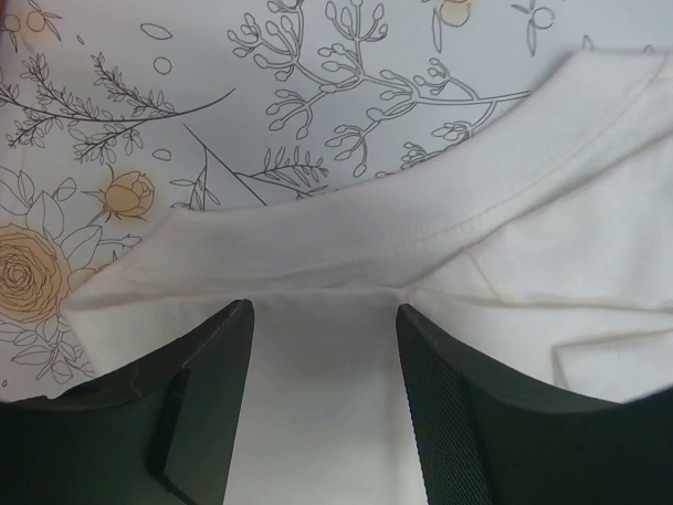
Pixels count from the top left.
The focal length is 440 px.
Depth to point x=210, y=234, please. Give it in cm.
15.8
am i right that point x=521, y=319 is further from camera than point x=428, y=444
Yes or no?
yes
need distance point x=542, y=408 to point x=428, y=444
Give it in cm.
5.0
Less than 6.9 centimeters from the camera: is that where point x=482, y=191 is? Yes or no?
no
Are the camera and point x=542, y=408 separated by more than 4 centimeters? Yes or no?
yes
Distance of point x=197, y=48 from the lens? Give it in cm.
14.8
